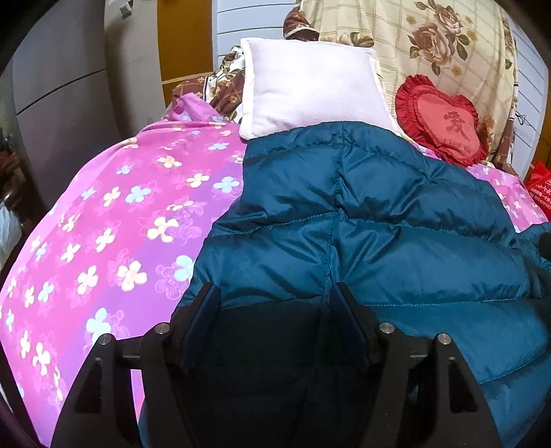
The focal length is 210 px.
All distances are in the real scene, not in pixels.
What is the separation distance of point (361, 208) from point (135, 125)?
152.9 centimetres

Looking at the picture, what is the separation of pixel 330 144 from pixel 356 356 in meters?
0.13

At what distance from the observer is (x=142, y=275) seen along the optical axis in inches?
7.28

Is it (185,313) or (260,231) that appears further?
(260,231)

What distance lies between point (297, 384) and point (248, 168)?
0.14 metres

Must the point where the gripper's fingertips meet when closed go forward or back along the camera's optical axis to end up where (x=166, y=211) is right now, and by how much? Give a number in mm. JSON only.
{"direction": "forward", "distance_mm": 124}

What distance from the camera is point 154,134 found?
1.320 feet

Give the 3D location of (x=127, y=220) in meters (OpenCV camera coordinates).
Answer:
(-0.204, -0.015, 0.240)

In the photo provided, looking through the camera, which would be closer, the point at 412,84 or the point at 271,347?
the point at 271,347

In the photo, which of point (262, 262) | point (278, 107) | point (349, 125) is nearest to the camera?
point (262, 262)

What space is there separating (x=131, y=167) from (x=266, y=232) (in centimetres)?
34.3

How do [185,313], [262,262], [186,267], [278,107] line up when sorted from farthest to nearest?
[278,107], [186,267], [262,262], [185,313]

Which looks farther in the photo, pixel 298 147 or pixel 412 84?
pixel 412 84

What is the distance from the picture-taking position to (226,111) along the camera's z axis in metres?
0.54

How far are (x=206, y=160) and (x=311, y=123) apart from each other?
235 mm

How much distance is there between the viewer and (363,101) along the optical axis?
415 millimetres

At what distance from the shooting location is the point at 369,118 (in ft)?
1.38

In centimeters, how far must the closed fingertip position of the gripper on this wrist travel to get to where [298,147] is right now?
9.7

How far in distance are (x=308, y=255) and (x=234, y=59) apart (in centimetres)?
76.1

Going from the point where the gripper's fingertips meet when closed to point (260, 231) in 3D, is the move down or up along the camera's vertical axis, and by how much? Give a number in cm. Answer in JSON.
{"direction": "up", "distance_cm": 3.5}

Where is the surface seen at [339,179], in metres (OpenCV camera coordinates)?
(0.041, -0.034, 0.129)

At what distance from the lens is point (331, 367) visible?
85mm

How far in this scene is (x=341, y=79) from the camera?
1.336ft

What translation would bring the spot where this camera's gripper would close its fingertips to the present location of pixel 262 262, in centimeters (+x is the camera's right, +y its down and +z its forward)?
(-0.7, -1.7, -1.3)

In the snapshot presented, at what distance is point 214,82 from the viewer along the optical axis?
0.54 metres

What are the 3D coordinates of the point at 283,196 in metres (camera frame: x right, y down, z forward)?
(0.005, -0.021, 0.130)

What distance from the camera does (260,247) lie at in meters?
0.12
